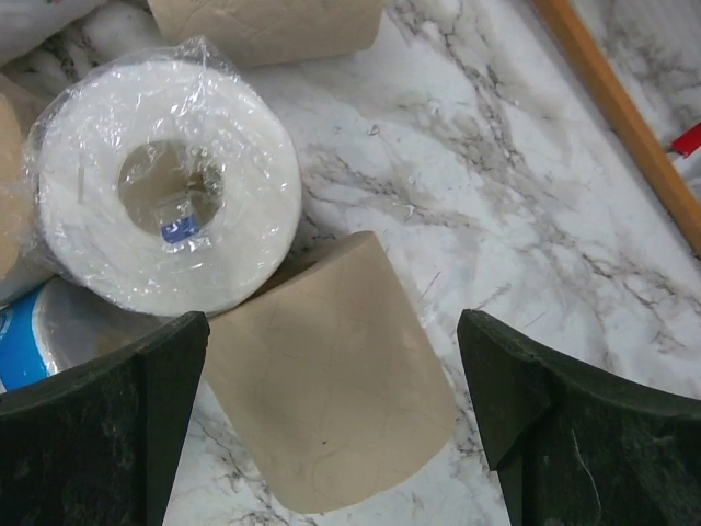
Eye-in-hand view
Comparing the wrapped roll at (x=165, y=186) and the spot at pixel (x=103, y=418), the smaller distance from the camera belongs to the spot at pixel (x=103, y=418).
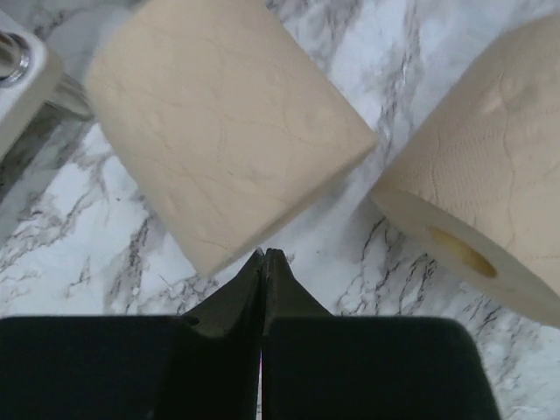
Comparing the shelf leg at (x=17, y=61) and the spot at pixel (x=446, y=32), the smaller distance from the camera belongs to the shelf leg at (x=17, y=61).
